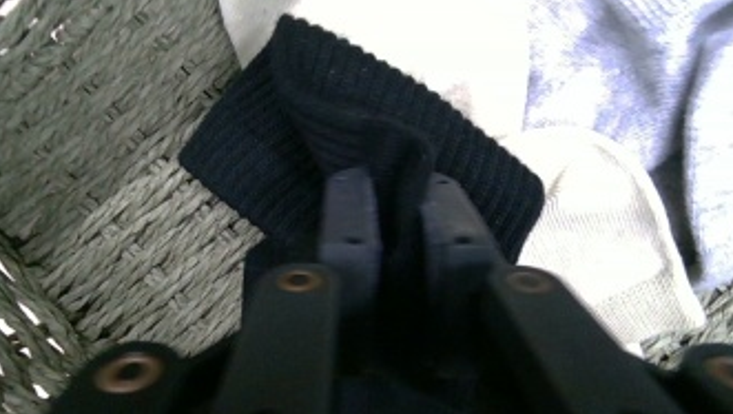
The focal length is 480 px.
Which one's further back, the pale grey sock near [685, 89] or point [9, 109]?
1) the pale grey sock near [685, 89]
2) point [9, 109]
2
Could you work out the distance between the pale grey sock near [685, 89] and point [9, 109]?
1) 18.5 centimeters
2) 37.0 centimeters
1
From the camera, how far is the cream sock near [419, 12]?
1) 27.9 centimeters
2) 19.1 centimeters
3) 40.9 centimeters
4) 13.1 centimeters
4
